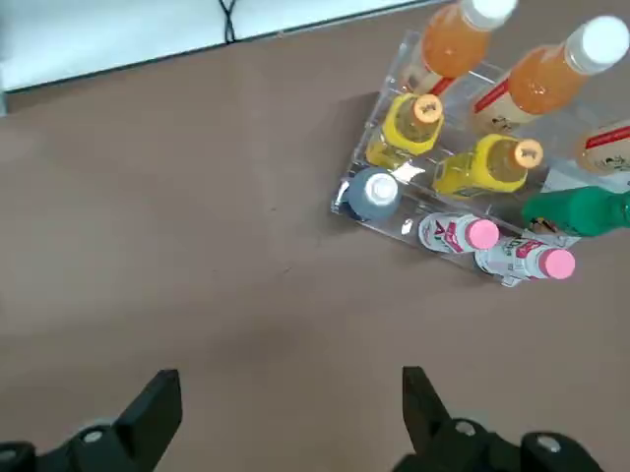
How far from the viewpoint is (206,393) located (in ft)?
2.276

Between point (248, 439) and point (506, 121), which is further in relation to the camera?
point (248, 439)

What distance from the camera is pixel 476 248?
49.7 cm

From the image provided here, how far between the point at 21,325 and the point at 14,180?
26.4 cm

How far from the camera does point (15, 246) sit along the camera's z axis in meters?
0.683

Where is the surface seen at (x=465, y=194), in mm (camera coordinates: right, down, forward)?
(216, -63, 551)

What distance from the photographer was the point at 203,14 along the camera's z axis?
2.187ft

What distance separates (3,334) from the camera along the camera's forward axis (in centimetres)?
68.7

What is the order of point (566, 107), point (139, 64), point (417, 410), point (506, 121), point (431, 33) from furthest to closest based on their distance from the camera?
point (139, 64)
point (566, 107)
point (506, 121)
point (431, 33)
point (417, 410)

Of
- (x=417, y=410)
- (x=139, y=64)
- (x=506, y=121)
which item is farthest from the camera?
(x=139, y=64)

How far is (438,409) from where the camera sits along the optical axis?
10.8 centimetres

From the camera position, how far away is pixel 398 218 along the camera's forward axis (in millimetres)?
681

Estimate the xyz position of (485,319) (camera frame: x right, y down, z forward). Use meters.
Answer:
(0.310, 0.149, 0.693)

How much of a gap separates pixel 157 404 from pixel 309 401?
629 mm

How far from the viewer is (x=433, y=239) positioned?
1.997 feet

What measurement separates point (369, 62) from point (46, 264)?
68.5 cm

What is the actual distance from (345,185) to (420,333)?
303 millimetres

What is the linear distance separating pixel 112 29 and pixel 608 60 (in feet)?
2.392

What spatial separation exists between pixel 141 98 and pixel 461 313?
27.33 inches

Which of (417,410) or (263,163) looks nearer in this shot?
(417,410)

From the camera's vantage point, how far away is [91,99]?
2.218 feet

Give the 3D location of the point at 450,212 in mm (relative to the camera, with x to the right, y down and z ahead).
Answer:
(207, -38, 588)

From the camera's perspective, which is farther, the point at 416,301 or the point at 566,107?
the point at 416,301

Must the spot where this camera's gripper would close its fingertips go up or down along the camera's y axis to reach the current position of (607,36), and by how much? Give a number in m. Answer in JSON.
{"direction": "up", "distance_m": 0.212}

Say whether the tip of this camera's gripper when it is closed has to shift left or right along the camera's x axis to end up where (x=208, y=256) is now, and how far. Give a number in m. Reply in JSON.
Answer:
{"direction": "left", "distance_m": 0.186}

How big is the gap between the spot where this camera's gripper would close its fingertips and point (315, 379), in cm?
57.6

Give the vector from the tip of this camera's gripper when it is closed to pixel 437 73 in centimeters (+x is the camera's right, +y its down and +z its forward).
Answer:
(13.4, -22.5, 23.6)
